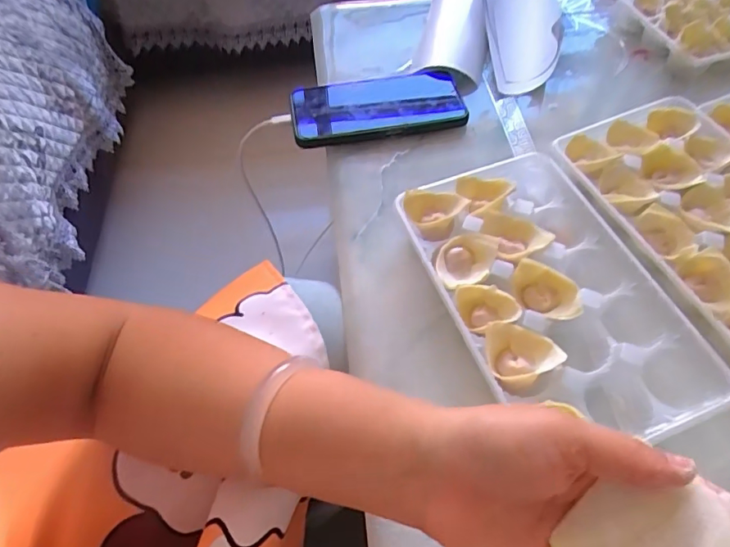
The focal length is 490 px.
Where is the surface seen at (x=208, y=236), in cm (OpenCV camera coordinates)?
(-41.8, -10.0, 129.8)

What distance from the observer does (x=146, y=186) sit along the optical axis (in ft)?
4.396

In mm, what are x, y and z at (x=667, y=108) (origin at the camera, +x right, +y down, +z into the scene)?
(263, -144, 422)

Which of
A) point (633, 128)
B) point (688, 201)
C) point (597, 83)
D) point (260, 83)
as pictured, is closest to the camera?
point (688, 201)

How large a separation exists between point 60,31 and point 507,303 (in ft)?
2.933

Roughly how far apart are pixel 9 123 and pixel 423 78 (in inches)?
22.35

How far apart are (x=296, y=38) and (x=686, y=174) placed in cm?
104.1

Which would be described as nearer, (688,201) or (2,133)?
(688,201)

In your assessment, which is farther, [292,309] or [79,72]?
[79,72]

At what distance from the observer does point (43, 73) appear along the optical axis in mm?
752

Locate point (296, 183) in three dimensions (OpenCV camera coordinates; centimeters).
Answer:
(-8.0, -10.4, 56.3)

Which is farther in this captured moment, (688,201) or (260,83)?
(260,83)

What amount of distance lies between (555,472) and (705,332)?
0.695ft

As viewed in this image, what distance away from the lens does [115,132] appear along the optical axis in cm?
91.4

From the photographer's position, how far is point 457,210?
14.79 inches

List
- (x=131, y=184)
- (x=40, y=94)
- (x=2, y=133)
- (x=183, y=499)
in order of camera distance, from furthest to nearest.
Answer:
1. (x=131, y=184)
2. (x=40, y=94)
3. (x=2, y=133)
4. (x=183, y=499)

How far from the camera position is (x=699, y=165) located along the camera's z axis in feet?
1.290

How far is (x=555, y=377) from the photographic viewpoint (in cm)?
29.8

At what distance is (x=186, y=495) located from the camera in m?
0.322

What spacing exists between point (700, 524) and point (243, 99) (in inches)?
48.02

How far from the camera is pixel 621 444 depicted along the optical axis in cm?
19.9

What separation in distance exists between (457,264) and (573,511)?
0.587 feet

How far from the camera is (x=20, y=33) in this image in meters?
0.736
